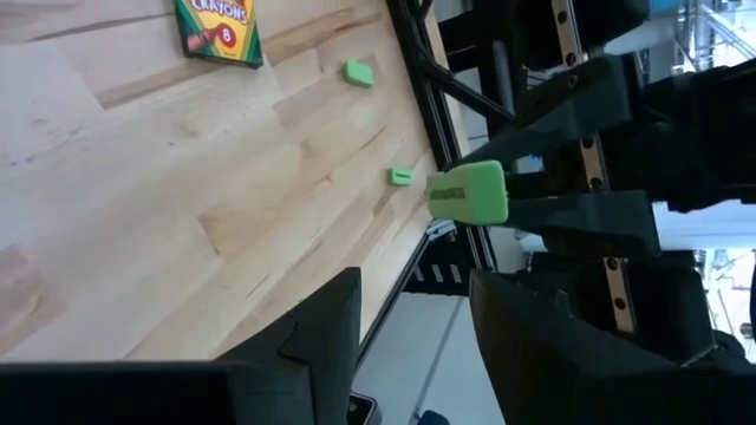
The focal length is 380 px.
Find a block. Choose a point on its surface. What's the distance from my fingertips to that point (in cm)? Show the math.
Where the fingertips would meet: pixel (416, 283), depth ≈ 11.0 cm
Block: pixel (470, 194), depth ≈ 13.2 cm
Ahead = object depth - fingertip depth = 13.2 - 11.0 = 2.2 cm
Right of the fingertips ≈ 2.1 cm
Down from the fingertips ≈ -2.7 cm
Straight-line distance = √(ahead² + right² + down²) = √(2.2² + 2.1² + (-2.7)²) = 4.1 cm
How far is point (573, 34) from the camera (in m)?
0.179
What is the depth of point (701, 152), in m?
0.163
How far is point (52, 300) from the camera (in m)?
0.207
